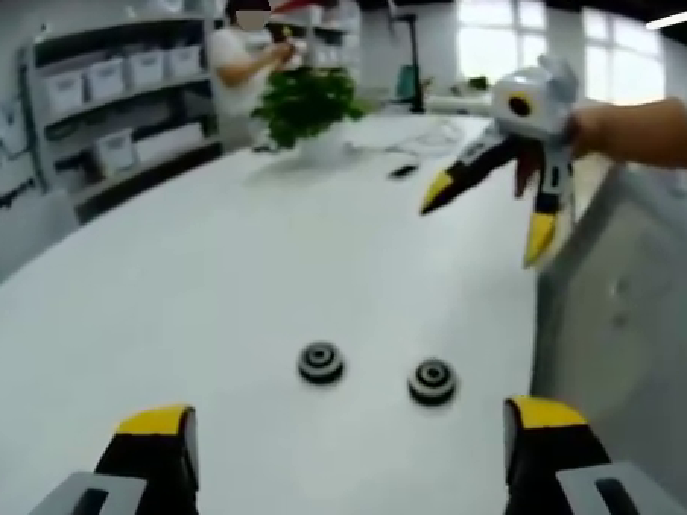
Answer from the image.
**Looking at this photo, what's the depth of the spot at (360, 61)?**
171.0 inches.

**Estimate the distance that separates the potted plant at (313, 113) and the spot at (271, 128).**
5.4 inches.

**Report the depth value at the potted plant at (313, 113).**
32.7 inches.

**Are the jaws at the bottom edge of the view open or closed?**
They are open, with a wide gap between them.

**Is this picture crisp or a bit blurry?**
It is rather blurry and soft, especially towards the background.

**Which is more close to camera, the spot at (484, 429) or the spot at (386, 321)?**
The spot at (484, 429).

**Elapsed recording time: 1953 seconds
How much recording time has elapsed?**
The elapsed recording time is 1953 seconds.

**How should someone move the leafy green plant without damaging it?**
Hold it by its pot at the base and keep it upright, rather than pulling on the leaves.

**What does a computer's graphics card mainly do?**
It processes and produces the images shown on the screen.

